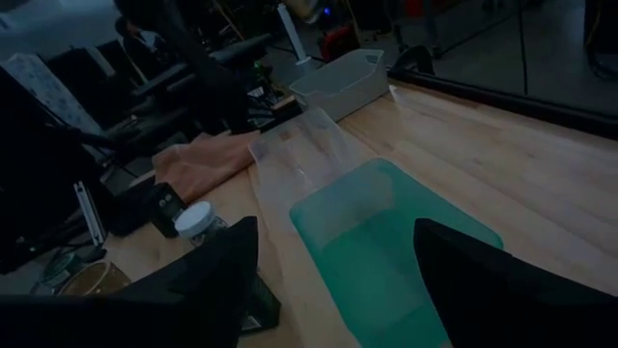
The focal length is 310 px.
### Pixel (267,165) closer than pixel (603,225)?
Nope.

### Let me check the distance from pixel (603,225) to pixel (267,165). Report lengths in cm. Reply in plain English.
The 3D distance between pixel (603,225) and pixel (267,165) comes to 49 cm.

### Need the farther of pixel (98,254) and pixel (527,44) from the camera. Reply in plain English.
Of pixel (98,254) and pixel (527,44), the more remote from the camera is pixel (527,44).

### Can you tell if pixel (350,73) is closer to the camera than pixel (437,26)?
Yep.

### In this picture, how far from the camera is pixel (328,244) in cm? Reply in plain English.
Measured from the camera, pixel (328,244) is 38 cm away.

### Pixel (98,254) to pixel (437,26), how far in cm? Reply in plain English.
A string stretched from pixel (98,254) to pixel (437,26) would measure 346 cm.

